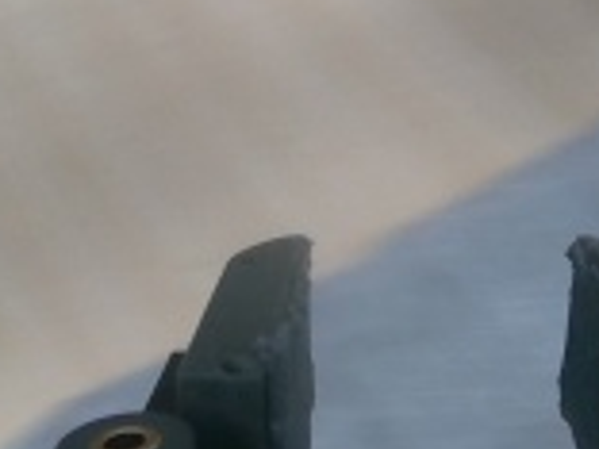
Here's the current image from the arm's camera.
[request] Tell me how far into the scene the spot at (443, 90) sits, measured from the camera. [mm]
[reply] 221 millimetres
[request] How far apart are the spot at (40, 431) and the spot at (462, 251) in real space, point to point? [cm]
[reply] 10.1 centimetres
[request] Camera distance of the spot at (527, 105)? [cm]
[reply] 21.3 centimetres
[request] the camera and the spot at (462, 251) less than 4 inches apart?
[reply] No
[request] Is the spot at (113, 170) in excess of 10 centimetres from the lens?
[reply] Yes
